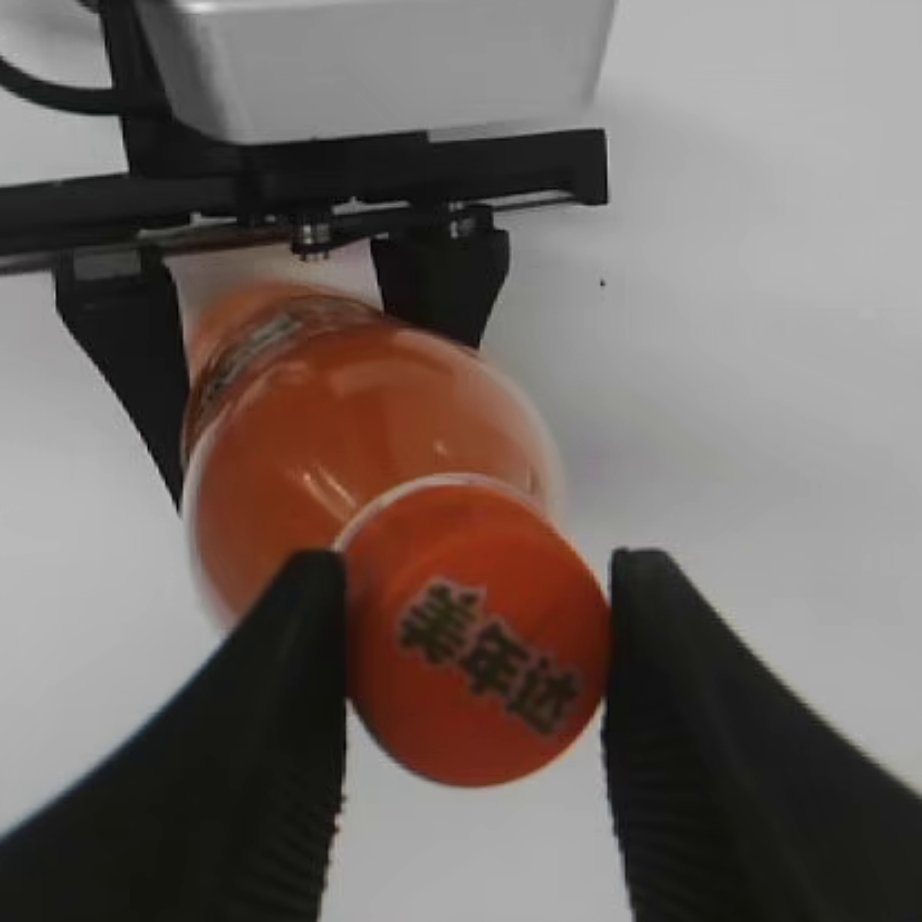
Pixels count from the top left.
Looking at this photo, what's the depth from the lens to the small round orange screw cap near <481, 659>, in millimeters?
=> 114 millimetres
